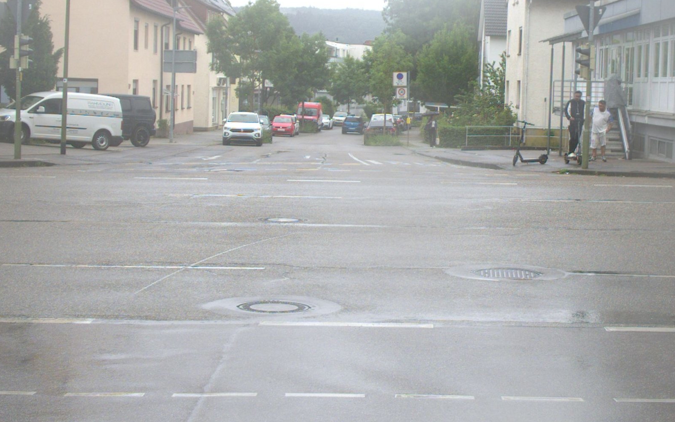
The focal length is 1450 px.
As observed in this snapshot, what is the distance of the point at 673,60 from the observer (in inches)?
1638

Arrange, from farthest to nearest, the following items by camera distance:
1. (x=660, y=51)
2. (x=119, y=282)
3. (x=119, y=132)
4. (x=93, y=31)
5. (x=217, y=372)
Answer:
(x=93, y=31) > (x=119, y=132) > (x=660, y=51) > (x=119, y=282) > (x=217, y=372)

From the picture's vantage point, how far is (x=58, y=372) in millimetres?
10390

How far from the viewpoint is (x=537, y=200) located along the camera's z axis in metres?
24.7

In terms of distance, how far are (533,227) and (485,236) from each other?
1.62m

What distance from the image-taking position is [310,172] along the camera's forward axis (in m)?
31.5

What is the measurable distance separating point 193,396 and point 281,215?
12.6 meters

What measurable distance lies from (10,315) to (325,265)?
4401 mm

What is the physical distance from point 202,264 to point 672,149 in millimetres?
27618

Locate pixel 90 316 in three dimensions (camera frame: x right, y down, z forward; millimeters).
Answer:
(-2227, 939, 13112)

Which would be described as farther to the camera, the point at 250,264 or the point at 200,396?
the point at 250,264

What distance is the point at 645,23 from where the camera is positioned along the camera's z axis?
44.8m

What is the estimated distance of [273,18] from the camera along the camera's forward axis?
78.4 metres

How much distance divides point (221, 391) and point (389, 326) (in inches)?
131

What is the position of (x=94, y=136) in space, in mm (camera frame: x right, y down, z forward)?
(-7979, -2433, 47721)

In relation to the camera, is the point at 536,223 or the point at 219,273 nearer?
the point at 219,273

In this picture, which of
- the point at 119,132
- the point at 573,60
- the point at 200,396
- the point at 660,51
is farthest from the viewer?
the point at 573,60

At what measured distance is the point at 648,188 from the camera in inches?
1088

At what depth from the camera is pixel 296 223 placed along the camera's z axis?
21.1 m

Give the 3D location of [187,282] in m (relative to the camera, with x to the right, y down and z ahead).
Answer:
(-1.56, 0.74, 15.17)

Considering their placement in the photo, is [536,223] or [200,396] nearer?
[200,396]

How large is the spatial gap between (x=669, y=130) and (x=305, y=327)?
3113cm

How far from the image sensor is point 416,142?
77.6m
